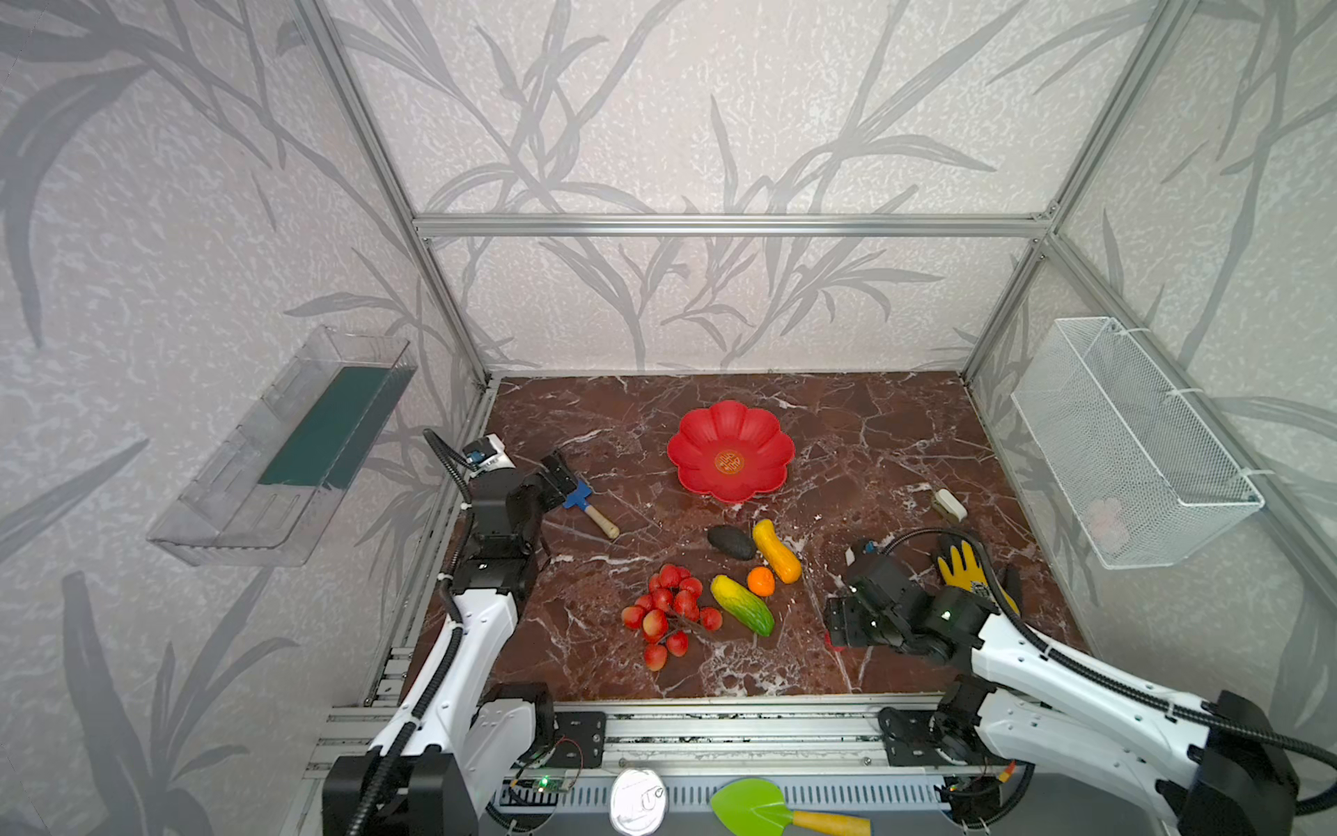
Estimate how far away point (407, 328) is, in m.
0.99
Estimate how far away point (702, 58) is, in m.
0.78
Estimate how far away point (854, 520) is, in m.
0.99
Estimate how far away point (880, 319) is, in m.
1.17
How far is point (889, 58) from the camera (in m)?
0.78
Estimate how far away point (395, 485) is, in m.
0.95
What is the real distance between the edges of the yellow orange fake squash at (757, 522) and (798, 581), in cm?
12.4
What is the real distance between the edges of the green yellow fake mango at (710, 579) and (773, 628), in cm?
12.8
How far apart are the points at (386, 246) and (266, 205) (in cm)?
25.2
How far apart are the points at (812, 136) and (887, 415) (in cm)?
60.9
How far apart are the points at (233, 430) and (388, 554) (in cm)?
38.6
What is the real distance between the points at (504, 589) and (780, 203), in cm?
79.8
